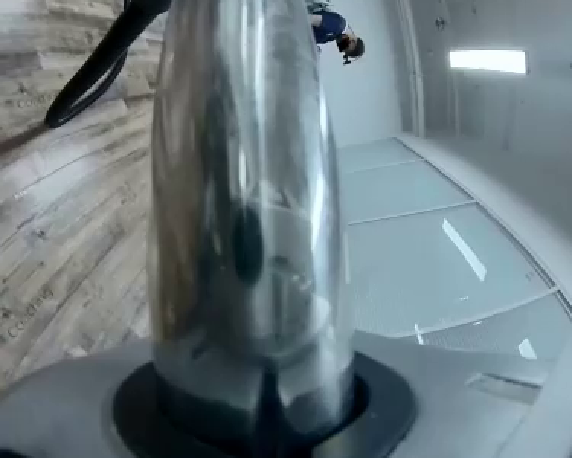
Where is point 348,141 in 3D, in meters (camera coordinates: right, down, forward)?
(1.102, -1.491, 3.824)

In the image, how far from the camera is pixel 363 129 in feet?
12.140

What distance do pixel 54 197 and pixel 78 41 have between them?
752 mm

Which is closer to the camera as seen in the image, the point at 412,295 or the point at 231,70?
the point at 231,70

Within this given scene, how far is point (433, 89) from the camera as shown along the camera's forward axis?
9.959 ft

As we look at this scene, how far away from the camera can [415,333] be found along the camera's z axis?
1.204m

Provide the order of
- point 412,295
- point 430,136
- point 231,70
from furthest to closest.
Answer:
point 430,136
point 412,295
point 231,70

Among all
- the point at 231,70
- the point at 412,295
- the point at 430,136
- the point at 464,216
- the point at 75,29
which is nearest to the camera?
the point at 231,70

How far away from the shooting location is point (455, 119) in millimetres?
3020

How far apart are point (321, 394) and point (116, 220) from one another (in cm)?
109.7

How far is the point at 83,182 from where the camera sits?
687mm

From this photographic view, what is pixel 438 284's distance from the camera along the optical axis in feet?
4.624

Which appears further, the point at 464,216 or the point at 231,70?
the point at 464,216

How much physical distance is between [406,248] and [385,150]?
6.778 feet

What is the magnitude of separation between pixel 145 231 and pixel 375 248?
1598mm

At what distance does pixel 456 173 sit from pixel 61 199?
326.3 centimetres

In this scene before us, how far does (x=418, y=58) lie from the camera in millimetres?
2856

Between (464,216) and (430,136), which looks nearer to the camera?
(464,216)

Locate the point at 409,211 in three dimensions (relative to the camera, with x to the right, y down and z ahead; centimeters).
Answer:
(114.0, -15.0, 205.3)

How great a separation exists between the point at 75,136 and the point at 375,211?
7.433ft

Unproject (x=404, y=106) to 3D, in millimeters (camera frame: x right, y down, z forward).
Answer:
(1964, -1925, 3312)

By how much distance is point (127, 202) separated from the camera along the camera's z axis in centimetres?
93.0

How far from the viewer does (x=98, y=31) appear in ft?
2.288
